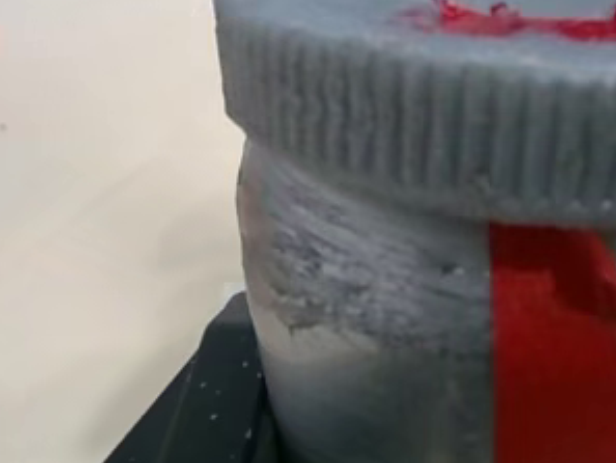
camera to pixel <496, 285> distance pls 5.1 centimeters.
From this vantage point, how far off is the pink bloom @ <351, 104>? I can't spot any pink bloom.
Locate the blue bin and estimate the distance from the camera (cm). I'd need a view that shows the blue bin, and this one doesn't.
